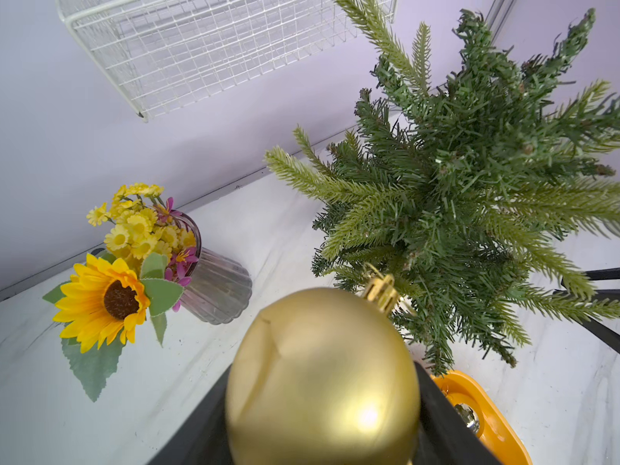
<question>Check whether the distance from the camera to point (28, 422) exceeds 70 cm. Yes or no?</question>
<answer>No</answer>
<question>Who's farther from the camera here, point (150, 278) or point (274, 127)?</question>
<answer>Point (274, 127)</answer>
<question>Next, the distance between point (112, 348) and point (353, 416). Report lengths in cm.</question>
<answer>Roughly 26.0 cm</answer>
